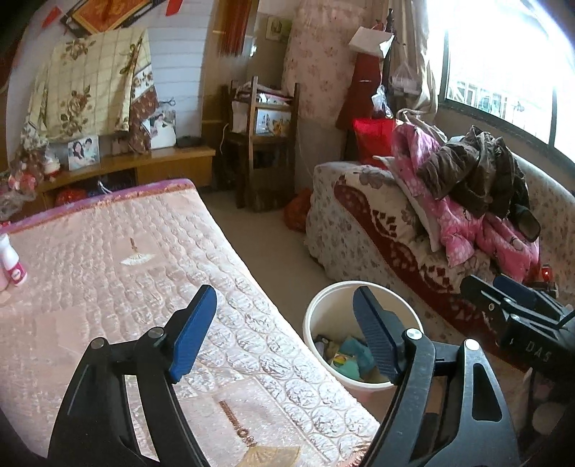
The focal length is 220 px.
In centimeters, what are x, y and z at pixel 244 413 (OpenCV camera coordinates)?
(-4.1, 18.8, 17.4)

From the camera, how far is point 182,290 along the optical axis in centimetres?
31.1

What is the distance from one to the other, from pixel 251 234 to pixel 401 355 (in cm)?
126.6

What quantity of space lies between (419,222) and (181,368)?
784 mm

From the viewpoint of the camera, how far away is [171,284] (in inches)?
12.54

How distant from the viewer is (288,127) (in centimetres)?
145.0

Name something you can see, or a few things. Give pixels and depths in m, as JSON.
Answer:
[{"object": "pink quilted cover", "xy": [126, 259], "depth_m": 0.344}, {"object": "wooden chair", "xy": [266, 144], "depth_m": 1.430}]

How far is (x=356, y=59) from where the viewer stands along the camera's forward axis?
1.160 m

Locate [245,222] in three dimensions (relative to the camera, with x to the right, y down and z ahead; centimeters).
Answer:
(-24.9, -8.0, 141.6)

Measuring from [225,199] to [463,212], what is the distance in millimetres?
1546

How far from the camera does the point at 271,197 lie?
5.056 ft

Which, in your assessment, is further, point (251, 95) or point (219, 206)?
point (219, 206)

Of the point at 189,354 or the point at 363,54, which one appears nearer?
the point at 189,354

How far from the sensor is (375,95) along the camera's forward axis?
102.9cm

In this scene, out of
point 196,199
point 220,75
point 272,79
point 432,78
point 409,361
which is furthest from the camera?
point 272,79

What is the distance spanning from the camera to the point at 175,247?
398mm

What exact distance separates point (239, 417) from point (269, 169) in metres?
1.432

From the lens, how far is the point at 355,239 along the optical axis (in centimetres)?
80.6
